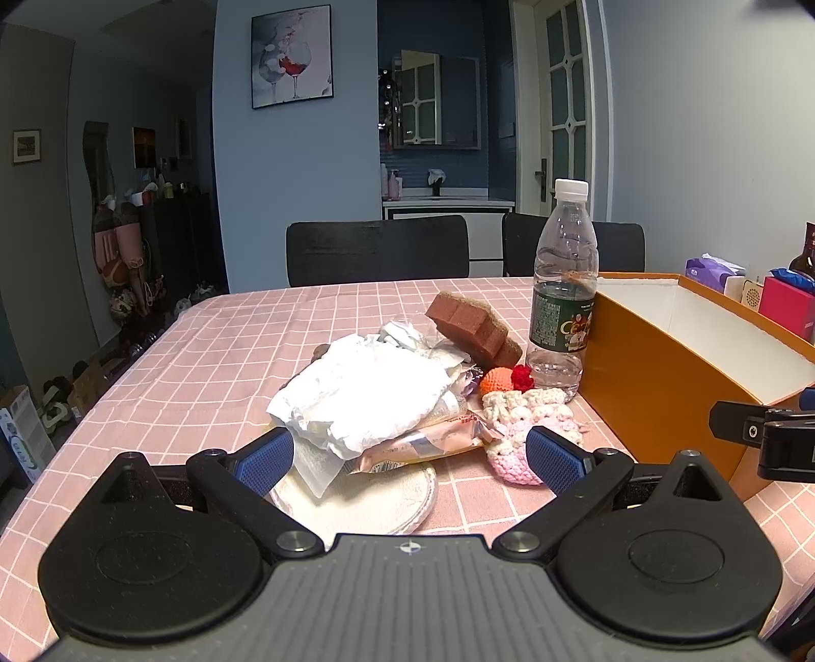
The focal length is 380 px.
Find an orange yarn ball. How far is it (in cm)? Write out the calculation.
Pixel: (499, 378)
Endpoints: (480, 383), (511, 377)
Size in pixels = √((511 - 480)² + (383 - 377)²) = 32 px
Real size ≈ 3.1 cm
Distance = focal length · real size / size in pixels = 380 · 3.1 / 32 = 36.8 cm
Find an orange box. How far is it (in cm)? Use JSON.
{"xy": [672, 348], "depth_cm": 24.5}
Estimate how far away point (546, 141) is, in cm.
178.2
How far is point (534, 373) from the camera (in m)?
0.376
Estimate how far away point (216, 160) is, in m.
1.735
